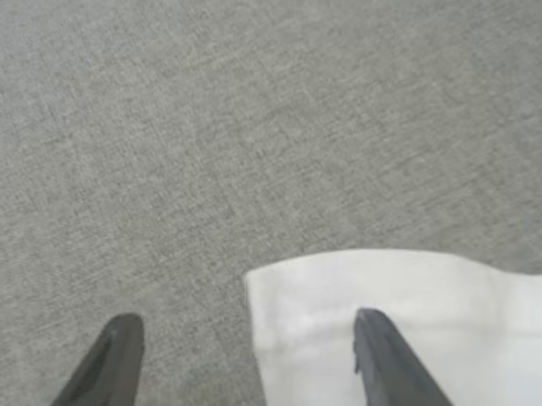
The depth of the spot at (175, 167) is fourteen centimetres.
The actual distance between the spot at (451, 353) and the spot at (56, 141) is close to eleven centimetres.
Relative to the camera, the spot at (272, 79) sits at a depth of fifteen centimetres.
